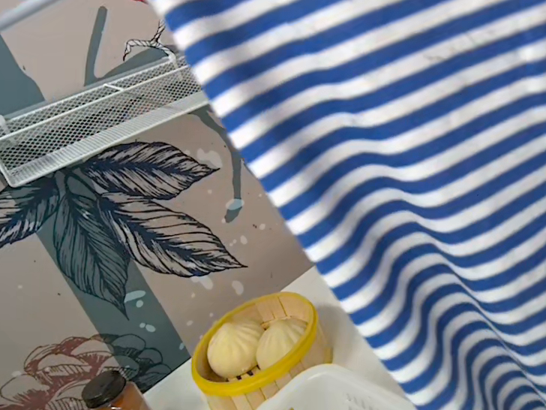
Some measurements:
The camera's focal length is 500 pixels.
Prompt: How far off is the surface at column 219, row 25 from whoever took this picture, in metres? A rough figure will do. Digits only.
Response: 0.12

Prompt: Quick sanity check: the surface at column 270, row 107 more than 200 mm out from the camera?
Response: Nope.

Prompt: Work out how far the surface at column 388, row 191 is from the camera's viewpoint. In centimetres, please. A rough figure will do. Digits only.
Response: 14

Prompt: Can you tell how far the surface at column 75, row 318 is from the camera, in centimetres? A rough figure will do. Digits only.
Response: 80

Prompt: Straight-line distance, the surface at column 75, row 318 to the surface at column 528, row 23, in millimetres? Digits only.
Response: 778

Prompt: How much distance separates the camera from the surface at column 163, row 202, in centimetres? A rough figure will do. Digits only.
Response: 83

